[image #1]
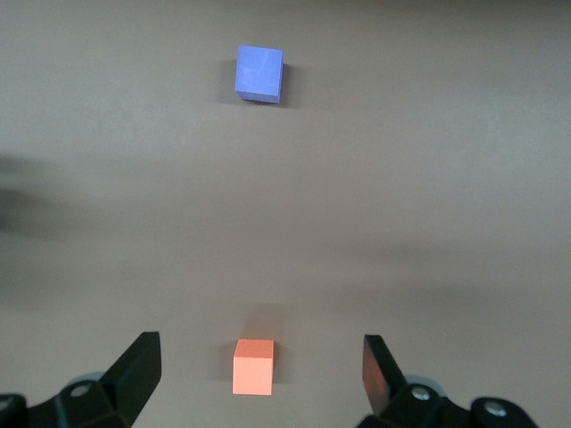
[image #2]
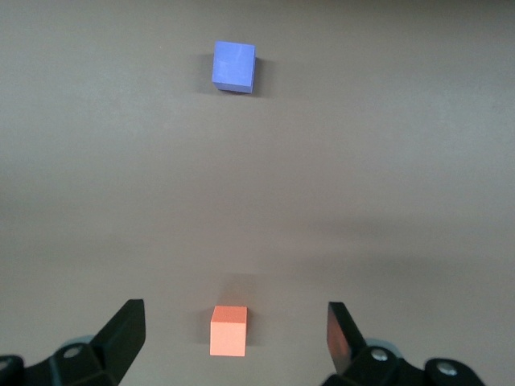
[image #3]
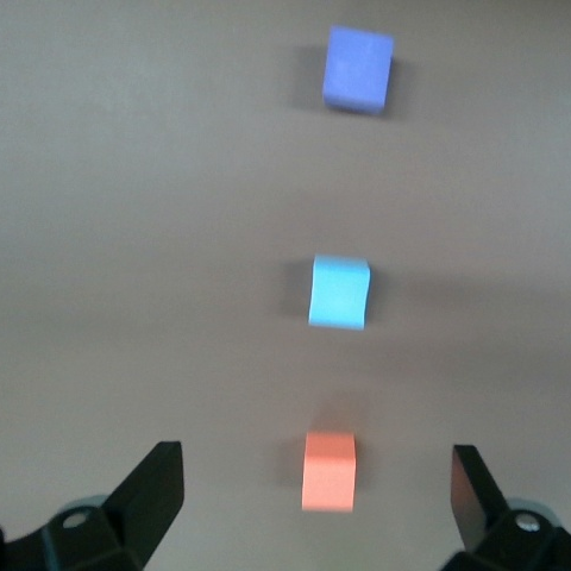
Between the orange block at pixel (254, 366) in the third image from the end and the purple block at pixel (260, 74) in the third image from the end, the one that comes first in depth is the purple block.
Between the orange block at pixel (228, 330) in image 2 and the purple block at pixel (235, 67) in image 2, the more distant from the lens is the orange block.
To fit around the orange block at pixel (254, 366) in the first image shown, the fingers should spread 62 mm.
